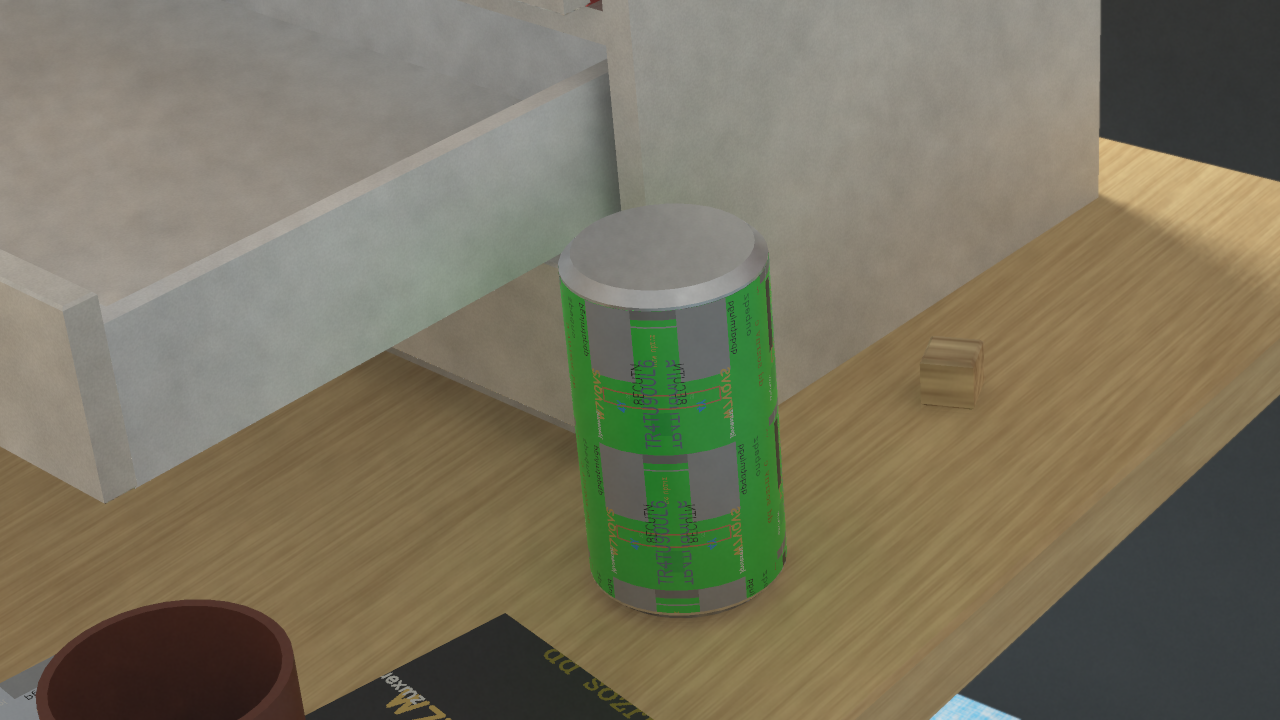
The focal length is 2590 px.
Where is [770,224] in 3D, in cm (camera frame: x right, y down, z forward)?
(4.6, -4.8, 92.0)

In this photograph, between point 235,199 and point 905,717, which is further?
point 235,199

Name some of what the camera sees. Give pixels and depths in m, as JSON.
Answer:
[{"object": "can", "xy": [675, 407], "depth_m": 0.801}]

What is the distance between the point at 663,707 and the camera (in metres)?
0.81

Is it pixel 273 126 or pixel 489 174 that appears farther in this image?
pixel 273 126

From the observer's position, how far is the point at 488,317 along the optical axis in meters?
0.94

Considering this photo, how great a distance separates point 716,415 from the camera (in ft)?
2.64

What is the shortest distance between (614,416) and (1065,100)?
0.32m

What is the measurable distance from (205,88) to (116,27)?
0.08 meters

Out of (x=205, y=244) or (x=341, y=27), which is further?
(x=341, y=27)

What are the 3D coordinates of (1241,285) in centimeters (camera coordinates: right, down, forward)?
(23.3, -2.9, 100.6)

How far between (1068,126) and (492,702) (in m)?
0.40

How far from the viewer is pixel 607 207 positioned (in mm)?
884

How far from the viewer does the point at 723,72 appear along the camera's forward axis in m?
0.88

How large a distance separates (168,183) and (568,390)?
0.16m

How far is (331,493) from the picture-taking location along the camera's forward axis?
36.55 inches

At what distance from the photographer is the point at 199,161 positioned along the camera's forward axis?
0.95m

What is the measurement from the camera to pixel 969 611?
838 millimetres
